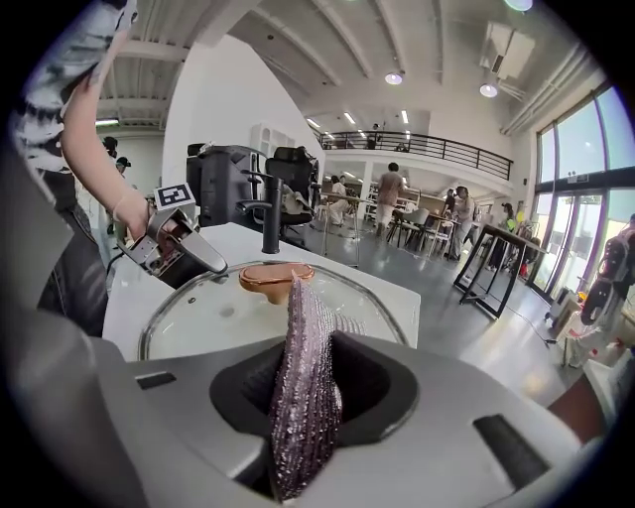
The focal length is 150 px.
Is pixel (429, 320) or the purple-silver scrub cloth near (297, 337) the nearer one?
The purple-silver scrub cloth near (297, 337) is closest.
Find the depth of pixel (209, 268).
Roughly 0.6 ft.
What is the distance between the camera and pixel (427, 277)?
It's about 5.0 ft away.
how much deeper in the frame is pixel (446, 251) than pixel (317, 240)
Estimated 1.4 ft.
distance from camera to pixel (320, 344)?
Roughly 0.3 ft from the viewpoint.
